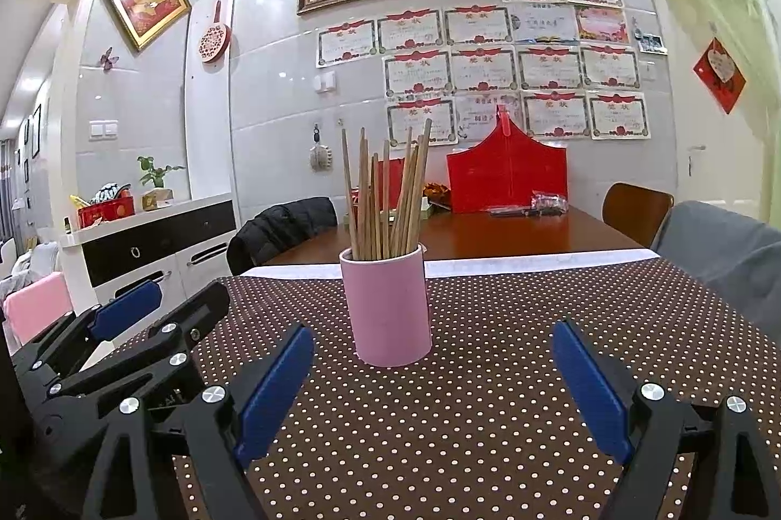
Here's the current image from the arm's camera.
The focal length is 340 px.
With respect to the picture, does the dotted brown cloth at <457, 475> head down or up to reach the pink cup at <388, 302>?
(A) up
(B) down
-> A
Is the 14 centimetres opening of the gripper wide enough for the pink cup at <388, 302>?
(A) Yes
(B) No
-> A
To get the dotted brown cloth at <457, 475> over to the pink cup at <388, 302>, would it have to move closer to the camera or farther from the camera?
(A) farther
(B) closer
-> A
